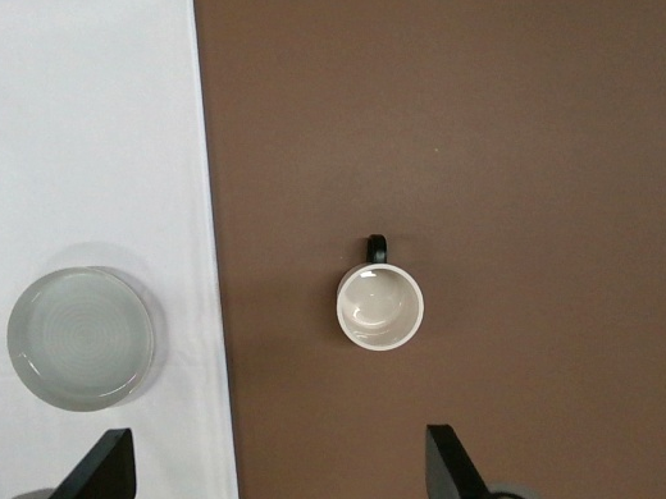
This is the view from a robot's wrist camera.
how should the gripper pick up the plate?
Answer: grip it gently by the rim and keep it level
Guess how far the cloth seen at (x=92, y=202) is from the lens. Use a full sentence.
Answer: Along the camera's viewing axis, the cloth seen at (x=92, y=202) is 60.6 centimeters out.
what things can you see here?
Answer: there's a mug, a round plate, a white cloth and a brown surface, with the gripper's dark fingers at the bottom edge.
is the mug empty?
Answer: yes, it looks empty
